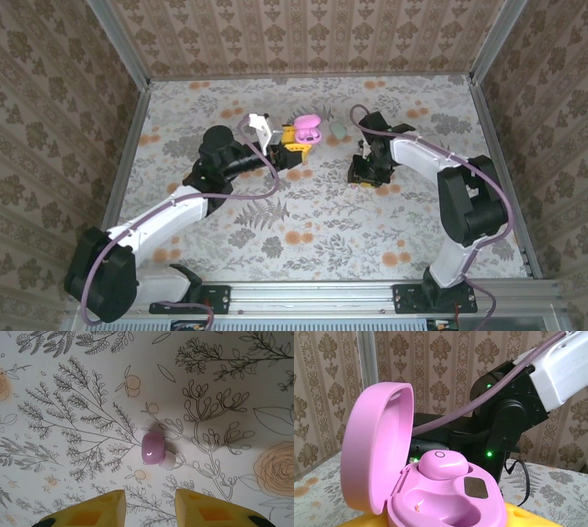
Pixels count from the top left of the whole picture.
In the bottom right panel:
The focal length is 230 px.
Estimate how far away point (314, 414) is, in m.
0.635
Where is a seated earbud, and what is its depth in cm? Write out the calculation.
Position in the image: (442, 464)
Edges: (419, 465), (468, 465)
Size in the image = 468 - 419 = 49 px
Physical size ≈ 2.0 cm
Distance from the camera = focal length · physical size / size in the image = 230 · 2.0 / 49 = 9.4 cm
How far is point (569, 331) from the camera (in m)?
0.226
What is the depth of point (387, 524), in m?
0.080
